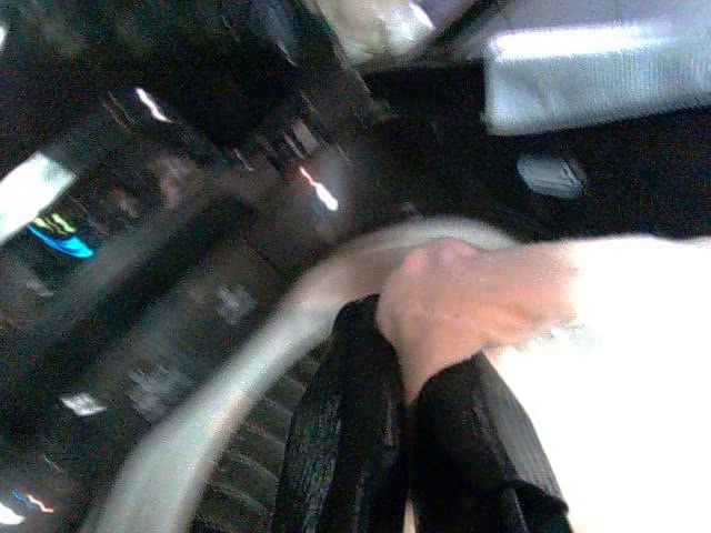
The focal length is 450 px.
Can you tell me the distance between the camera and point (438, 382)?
65 millimetres

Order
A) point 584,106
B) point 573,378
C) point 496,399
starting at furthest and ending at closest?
point 584,106 > point 573,378 > point 496,399

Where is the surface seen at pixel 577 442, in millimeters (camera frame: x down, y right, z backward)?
(32, 40, -83)

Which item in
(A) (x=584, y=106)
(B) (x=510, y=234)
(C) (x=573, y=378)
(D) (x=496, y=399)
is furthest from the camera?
(B) (x=510, y=234)

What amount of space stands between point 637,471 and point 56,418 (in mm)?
391

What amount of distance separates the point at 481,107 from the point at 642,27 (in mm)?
103

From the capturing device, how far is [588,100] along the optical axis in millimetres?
226

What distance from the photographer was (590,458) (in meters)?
0.083

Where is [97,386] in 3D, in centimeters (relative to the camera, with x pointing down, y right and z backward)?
(9.4, -20.6, -35.4)

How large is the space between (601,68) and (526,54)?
1.86 inches

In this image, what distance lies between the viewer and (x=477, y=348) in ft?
0.223

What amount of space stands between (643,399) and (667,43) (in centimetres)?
17.9

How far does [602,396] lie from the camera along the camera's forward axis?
0.276 feet

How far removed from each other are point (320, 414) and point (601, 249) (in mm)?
60

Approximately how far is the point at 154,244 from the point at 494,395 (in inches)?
12.13

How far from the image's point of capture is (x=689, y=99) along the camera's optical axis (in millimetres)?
190

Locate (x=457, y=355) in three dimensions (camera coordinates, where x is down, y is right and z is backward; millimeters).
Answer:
(13, 15, -67)

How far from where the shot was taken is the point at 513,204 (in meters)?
0.327

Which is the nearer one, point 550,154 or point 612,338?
point 612,338

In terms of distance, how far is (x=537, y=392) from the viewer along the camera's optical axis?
0.080 m

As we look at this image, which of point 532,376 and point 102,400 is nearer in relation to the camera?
point 532,376

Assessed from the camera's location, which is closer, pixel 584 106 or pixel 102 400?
pixel 584 106

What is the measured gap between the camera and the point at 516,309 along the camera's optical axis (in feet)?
0.244
